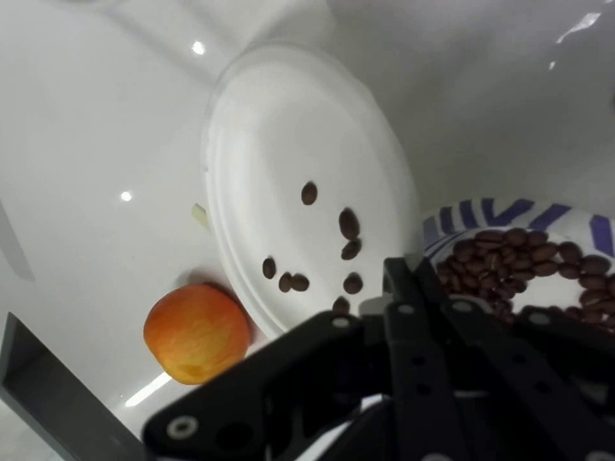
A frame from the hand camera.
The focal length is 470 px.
| closest to lens, the spot at (511, 22) or the plate at (296, 147) | spot at (511, 22) |
| depth excess of the spot at (101, 100) over the spot at (272, 230) (cm) | 8.3 |
| the spot at (129, 422) depth (from camera) (cm) | 69.0 |
| the bowl at (549, 292) ↔ the plate at (296, 147) distance (cm) | 12.6 |
